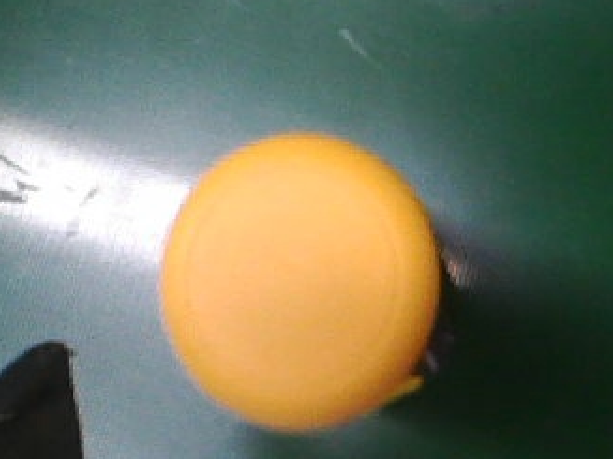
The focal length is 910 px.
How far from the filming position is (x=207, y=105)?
0.672 feet

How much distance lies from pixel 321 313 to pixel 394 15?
10.0cm

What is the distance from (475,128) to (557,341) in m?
0.05

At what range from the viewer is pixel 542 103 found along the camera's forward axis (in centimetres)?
19.3

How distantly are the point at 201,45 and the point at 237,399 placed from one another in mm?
106

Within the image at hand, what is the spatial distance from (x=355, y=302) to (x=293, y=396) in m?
0.01

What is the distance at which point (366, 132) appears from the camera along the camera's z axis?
19.8 cm

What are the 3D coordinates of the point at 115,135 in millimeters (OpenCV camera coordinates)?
(-43, -21, 208)

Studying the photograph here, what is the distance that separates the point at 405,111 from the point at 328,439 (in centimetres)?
7.1

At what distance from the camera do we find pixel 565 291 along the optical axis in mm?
188

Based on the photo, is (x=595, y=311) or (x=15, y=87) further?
(x=15, y=87)

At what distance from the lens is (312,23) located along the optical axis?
8.00 inches

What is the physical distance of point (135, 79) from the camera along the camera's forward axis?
208 mm

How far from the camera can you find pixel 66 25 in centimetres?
21.3

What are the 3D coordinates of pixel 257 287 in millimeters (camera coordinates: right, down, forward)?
(-6, 8, 122)

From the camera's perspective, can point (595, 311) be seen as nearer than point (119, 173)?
Yes

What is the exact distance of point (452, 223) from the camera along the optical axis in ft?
0.64

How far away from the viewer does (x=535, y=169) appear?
0.19 m

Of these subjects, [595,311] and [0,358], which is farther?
[0,358]

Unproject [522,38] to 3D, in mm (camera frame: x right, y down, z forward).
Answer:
(47, -41, 195)

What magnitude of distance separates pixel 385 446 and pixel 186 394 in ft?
0.14
